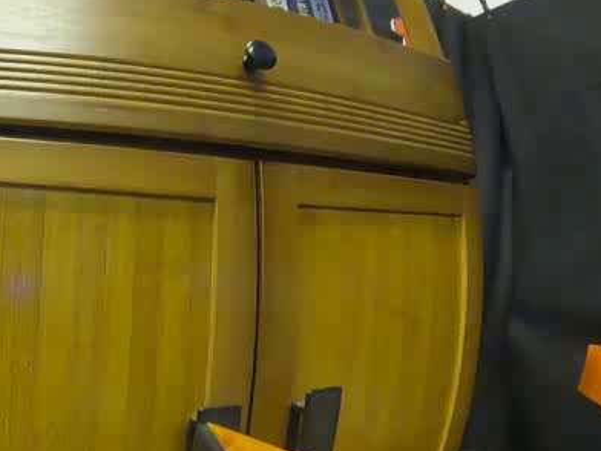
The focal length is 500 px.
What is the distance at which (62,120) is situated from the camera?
0.810 feet

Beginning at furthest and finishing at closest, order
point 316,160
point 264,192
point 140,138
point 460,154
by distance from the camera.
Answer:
point 460,154, point 316,160, point 264,192, point 140,138

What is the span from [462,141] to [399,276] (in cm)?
18.0

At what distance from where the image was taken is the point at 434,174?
0.46 meters

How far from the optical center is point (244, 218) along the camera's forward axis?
12.40 inches

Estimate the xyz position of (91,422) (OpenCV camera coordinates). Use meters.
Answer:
(-0.108, 0.131, 0.243)

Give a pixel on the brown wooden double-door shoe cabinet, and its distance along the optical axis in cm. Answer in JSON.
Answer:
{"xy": [147, 263], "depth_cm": 27.3}

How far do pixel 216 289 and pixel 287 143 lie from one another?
0.12m

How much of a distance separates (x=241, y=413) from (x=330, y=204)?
173 millimetres

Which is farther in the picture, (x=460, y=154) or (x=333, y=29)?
(x=460, y=154)

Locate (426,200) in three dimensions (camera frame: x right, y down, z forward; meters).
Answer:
(0.117, -0.024, 0.435)

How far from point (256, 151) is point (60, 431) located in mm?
239

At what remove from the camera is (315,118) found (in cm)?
36.3

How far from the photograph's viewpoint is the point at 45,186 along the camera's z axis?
0.24 metres

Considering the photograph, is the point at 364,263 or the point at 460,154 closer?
the point at 364,263

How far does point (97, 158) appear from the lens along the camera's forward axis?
0.847 ft

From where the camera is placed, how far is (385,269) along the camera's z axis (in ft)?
1.28

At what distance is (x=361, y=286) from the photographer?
0.37m
